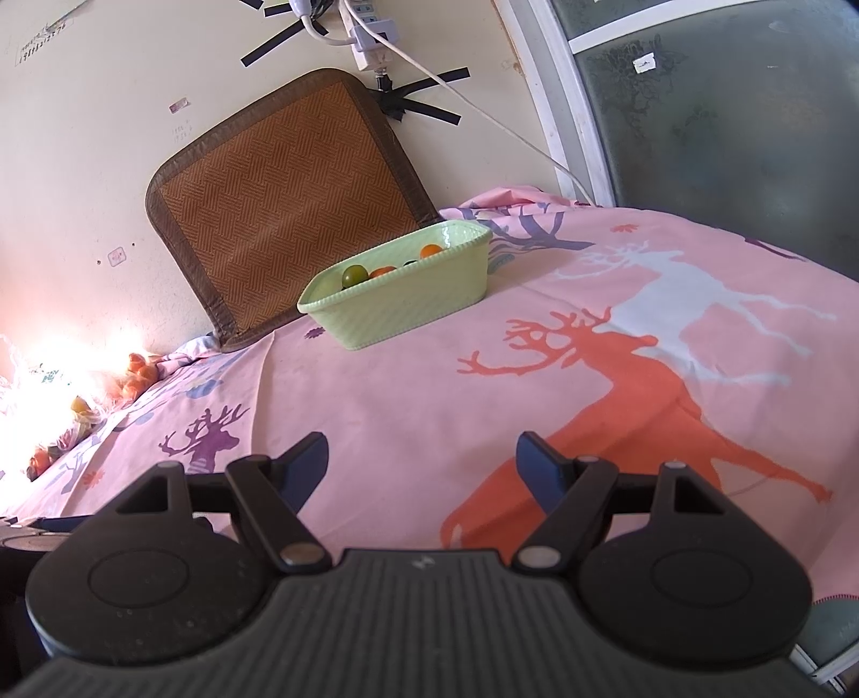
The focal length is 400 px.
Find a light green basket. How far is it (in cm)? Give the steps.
Position in the image: (398, 301)
Edge pixels: (314, 319), (488, 250)
Size in pixels = sqrt((488 - 314)^2 + (319 - 250)^2) = 187 px
Actual size: about 14.7 cm
Depth = focal length * actual size / size in pixels = 400 * 14.7 / 187 = 31.4 cm
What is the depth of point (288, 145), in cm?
51.0
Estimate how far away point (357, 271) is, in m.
0.402
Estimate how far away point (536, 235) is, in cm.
44.4
